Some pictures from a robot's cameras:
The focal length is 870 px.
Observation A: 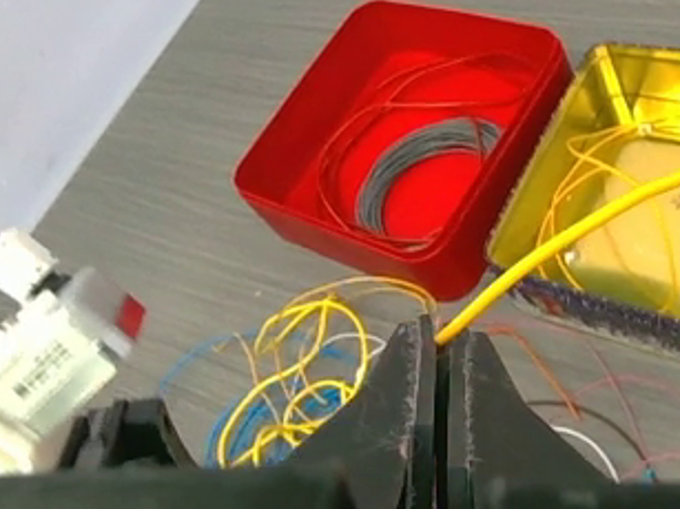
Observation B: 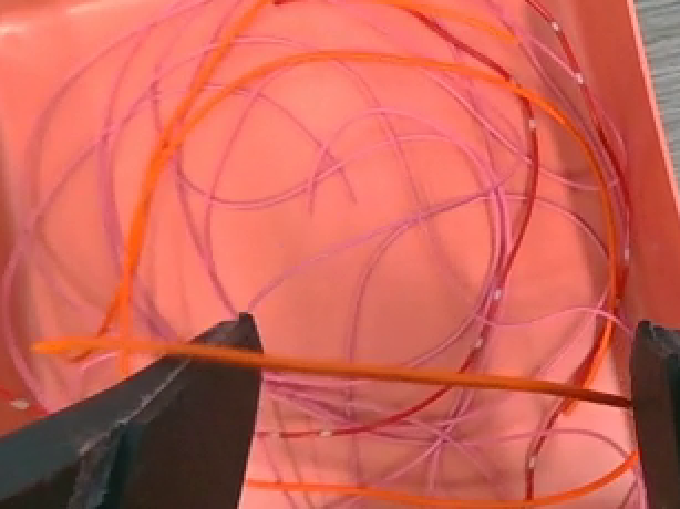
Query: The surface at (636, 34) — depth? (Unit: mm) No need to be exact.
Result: 189 millimetres, roughly.
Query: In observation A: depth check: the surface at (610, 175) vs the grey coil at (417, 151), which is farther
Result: The grey coil at (417, 151) is further away.
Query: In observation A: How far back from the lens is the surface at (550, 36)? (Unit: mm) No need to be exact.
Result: Around 545 millimetres.
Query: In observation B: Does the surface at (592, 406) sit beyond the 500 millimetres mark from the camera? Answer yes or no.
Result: no
